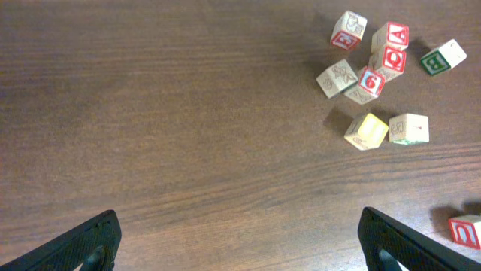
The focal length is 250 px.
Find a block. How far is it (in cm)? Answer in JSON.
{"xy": [443, 59], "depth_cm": 31.8}
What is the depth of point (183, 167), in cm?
27.5
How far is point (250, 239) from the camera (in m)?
0.27
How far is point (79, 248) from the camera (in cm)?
7.2
